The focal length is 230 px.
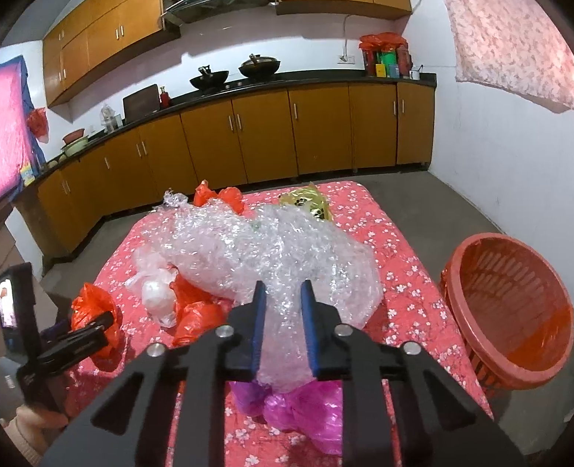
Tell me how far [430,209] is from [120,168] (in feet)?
7.573

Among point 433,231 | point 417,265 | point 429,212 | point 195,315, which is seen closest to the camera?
point 195,315

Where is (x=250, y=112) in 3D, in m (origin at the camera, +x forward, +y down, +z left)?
(1.348, -0.804, 0.241)

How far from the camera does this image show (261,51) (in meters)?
1.491

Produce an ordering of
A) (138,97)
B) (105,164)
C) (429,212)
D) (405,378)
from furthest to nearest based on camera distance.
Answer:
(138,97)
(105,164)
(429,212)
(405,378)

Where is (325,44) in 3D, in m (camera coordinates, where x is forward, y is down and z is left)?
(1.474, -1.661, -0.350)

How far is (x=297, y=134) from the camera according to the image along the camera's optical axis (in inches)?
57.64

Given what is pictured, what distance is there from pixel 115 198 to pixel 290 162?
5.158ft

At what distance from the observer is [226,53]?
1463mm

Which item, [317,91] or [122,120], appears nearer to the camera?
[317,91]

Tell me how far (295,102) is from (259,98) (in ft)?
0.789

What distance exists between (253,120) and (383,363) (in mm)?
1565

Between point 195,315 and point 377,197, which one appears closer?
point 195,315

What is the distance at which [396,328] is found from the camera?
0.200 m

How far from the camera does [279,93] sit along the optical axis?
50.58 inches

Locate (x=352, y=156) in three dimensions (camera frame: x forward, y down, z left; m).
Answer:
(1.577, -0.569, -0.490)

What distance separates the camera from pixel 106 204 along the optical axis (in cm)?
160.7

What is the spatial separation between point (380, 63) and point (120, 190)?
8.228 feet

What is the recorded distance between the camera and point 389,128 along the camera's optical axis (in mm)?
1438

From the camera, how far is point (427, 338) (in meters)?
0.181

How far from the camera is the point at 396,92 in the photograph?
4.173 ft

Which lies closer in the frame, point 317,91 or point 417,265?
point 417,265

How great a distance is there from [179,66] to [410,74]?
2010mm
